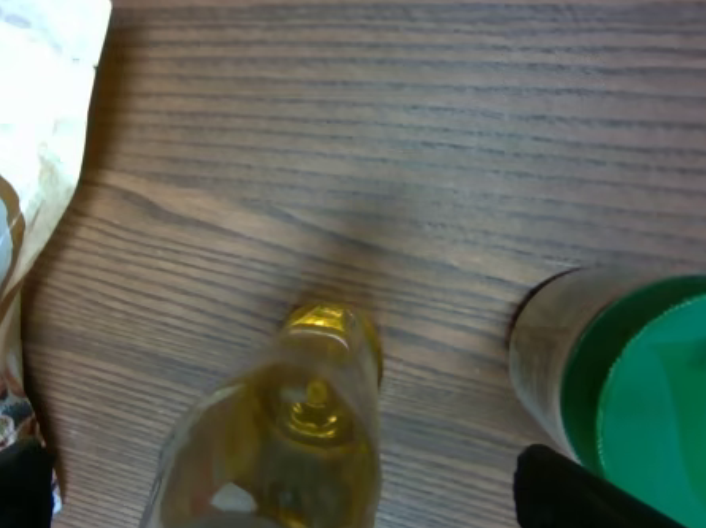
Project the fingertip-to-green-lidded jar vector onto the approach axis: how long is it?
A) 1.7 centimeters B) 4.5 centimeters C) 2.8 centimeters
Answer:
C
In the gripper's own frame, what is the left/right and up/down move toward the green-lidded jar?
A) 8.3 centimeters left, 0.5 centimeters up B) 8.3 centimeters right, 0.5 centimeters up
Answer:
B
